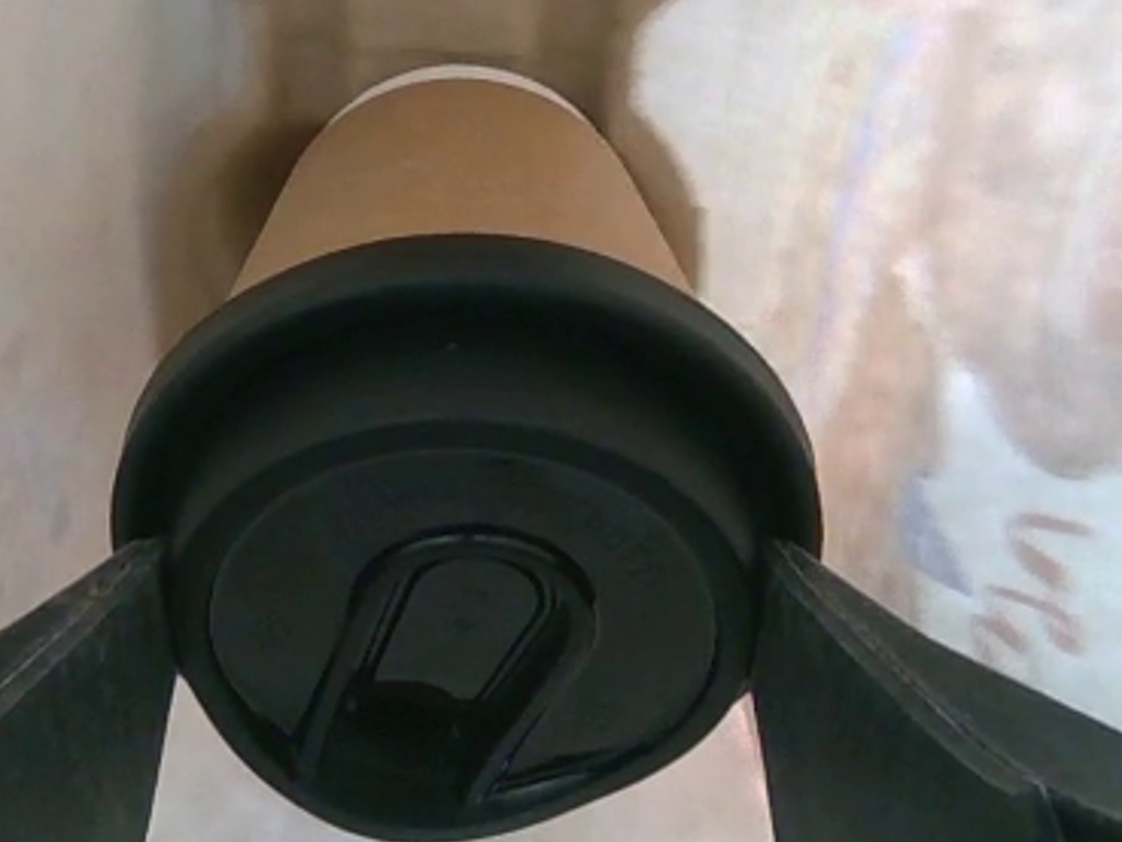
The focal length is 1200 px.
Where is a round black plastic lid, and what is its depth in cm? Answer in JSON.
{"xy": [463, 484], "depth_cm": 12.9}
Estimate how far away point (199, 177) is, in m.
0.262
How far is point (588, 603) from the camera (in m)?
0.136
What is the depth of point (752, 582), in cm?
13.6
